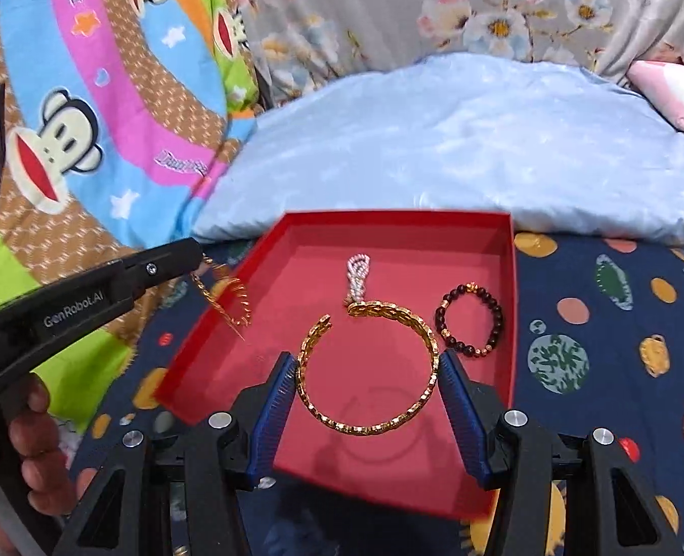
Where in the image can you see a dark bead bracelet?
(469,319)

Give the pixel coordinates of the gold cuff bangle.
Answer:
(435, 351)

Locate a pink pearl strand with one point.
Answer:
(357, 278)

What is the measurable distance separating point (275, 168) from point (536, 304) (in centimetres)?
42.0

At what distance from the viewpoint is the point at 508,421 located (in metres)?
0.068

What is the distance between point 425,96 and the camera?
25.42 inches

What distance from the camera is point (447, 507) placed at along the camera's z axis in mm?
140

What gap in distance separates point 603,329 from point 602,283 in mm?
57

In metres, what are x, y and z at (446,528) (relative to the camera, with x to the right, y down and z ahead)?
(0.057, 0.146, 0.132)

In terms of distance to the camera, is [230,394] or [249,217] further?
[249,217]

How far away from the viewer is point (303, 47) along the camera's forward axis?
0.861m

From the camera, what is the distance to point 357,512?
153mm

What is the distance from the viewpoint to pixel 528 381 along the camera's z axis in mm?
183

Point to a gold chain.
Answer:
(222, 295)

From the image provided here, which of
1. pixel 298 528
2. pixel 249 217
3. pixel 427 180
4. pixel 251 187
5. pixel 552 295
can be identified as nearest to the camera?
pixel 298 528

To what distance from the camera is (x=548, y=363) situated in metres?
0.187

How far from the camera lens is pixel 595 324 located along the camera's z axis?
0.632ft

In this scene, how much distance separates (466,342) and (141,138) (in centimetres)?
63.1

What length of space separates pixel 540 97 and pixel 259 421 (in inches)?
32.43

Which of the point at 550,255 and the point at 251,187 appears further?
the point at 251,187

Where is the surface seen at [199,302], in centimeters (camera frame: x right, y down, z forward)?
(-17.5, 2.9, 35.6)
